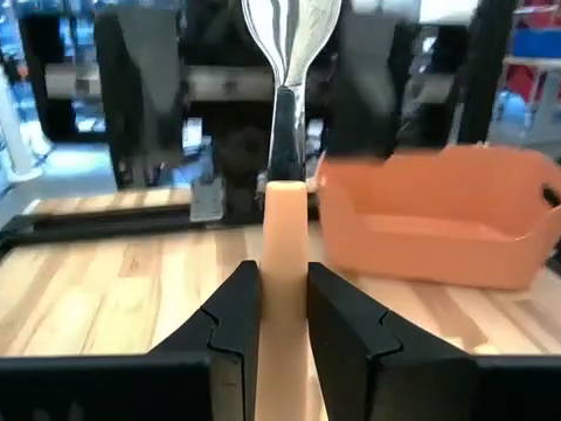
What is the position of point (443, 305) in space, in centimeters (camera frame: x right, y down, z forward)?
(17.7, 10.4, 42.8)

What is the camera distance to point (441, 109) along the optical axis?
0.176 meters

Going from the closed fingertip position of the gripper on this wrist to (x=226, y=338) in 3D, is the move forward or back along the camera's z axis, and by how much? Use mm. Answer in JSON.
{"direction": "back", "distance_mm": 47}

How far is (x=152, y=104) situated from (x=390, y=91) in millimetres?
92

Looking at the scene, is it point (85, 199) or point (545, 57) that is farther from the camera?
point (545, 57)

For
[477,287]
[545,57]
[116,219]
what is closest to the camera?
[477,287]

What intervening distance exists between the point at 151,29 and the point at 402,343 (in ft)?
0.435

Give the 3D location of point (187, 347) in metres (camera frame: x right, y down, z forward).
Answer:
(-0.015, 0.022, 0.059)

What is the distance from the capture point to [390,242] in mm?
436

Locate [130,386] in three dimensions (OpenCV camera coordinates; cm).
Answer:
(-1.4, 1.7, 3.4)

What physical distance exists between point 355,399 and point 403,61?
12.5 centimetres

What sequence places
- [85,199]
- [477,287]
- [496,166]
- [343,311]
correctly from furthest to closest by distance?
[85,199], [496,166], [477,287], [343,311]

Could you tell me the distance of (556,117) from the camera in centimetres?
345.1

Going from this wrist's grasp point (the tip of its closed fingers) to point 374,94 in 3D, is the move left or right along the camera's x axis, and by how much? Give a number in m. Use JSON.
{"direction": "right", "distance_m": 0.034}

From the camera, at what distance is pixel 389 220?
58.1 cm

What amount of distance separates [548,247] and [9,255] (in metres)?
0.683

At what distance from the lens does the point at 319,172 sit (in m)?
0.484

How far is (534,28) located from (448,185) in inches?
155.19

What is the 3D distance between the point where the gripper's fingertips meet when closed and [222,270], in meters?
0.389

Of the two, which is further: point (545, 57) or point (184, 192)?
point (545, 57)

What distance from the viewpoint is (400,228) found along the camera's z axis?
565 millimetres

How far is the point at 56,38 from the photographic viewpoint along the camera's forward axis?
0.458 ft

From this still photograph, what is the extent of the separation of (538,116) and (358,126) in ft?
13.371

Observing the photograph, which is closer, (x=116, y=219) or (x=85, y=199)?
(x=116, y=219)

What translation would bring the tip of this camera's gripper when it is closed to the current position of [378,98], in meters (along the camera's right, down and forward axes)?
(0.035, -0.062, 0.035)

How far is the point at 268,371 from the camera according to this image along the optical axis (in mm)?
98

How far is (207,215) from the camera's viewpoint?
0.584 m
